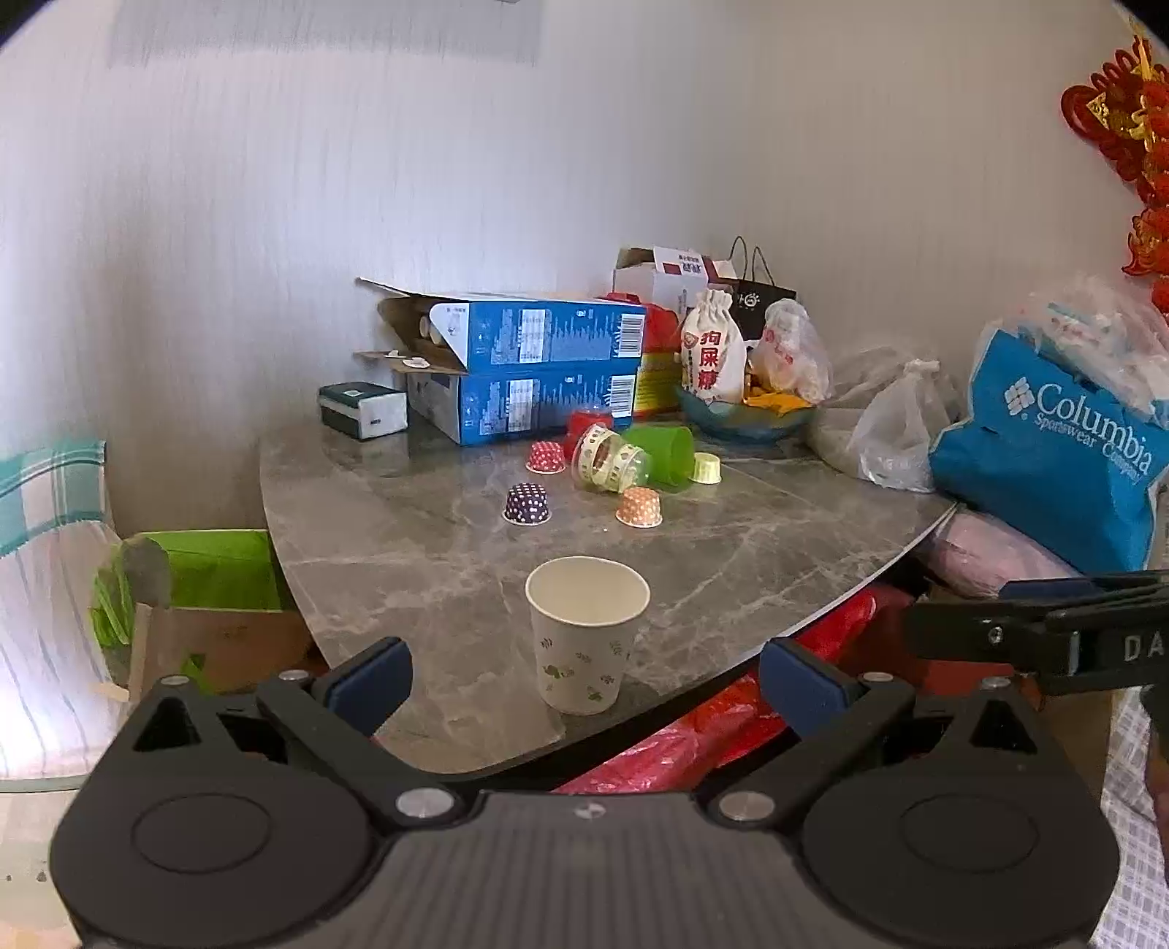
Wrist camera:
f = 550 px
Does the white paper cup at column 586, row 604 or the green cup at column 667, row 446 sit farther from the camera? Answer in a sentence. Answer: The more distant is the green cup.
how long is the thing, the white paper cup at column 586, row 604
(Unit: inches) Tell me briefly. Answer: 3.8 in.
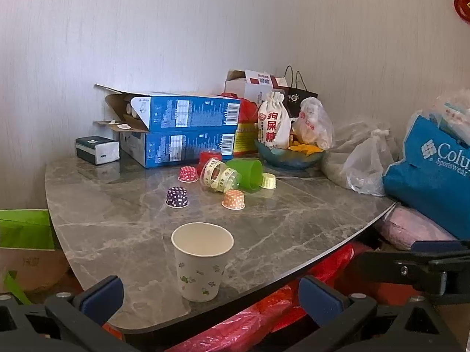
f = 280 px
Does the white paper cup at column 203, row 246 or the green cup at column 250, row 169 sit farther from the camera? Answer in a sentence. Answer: The more distant is the green cup.
